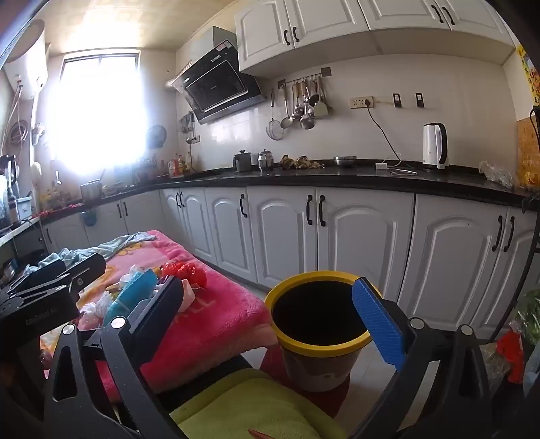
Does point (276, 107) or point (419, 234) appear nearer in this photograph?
point (419, 234)

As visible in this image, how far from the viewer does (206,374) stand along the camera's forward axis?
0.917 feet

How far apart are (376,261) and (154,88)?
9.848 feet

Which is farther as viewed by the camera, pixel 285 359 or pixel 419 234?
pixel 419 234

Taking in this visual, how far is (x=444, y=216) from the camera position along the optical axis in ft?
1.669

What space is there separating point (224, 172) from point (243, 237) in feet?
2.556

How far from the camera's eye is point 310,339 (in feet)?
1.763

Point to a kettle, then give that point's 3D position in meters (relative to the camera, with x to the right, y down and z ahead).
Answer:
(435, 145), at (0.802, -0.364, 0.696)

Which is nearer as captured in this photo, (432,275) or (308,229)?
(432,275)

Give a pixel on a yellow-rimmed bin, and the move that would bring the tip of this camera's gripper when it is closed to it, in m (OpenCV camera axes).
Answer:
(314, 275), offset (0.125, 0.110, 0.413)

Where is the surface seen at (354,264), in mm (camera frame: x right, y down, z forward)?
(357, 175, 795)

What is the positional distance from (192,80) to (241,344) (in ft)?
6.609

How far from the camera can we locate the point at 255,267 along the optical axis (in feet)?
3.979

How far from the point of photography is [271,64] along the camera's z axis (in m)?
1.086

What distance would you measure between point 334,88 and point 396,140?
0.525 m

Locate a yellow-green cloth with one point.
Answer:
(257, 405)

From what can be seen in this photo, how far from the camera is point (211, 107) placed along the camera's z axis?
67.49 inches

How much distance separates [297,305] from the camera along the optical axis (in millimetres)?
528

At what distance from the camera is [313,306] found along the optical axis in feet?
1.783

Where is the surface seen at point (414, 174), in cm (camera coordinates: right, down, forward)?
(56.9, -18.4, 64.1)
